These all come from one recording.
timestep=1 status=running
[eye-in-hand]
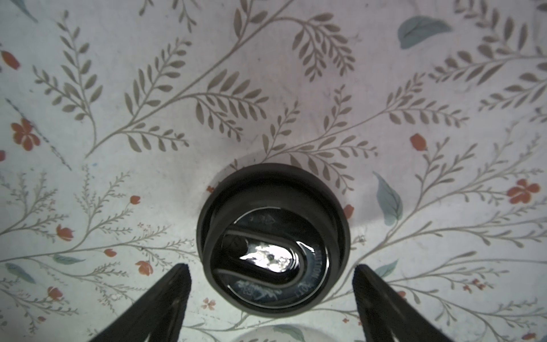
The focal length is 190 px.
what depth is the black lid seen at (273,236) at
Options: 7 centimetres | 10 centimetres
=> 10 centimetres
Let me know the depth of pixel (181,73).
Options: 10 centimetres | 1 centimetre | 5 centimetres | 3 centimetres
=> 10 centimetres
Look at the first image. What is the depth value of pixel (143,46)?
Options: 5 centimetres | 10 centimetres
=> 10 centimetres
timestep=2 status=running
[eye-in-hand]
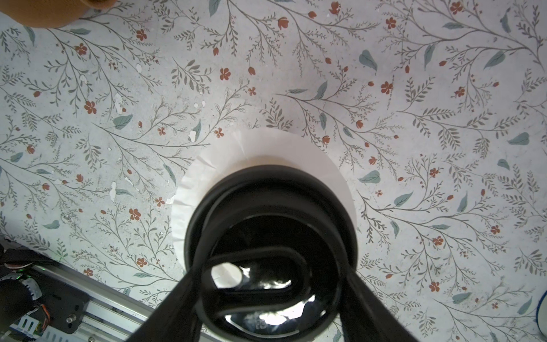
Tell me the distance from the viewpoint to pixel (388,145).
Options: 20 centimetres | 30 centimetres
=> 30 centimetres
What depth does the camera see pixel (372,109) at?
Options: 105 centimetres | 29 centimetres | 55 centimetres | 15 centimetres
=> 29 centimetres
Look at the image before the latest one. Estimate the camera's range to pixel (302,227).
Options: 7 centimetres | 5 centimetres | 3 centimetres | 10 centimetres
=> 10 centimetres
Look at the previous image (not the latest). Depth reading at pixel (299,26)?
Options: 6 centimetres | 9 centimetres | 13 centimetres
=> 9 centimetres
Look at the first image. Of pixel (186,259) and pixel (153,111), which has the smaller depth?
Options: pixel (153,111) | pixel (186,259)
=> pixel (153,111)
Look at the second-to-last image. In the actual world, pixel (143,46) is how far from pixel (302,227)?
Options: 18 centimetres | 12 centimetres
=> 12 centimetres
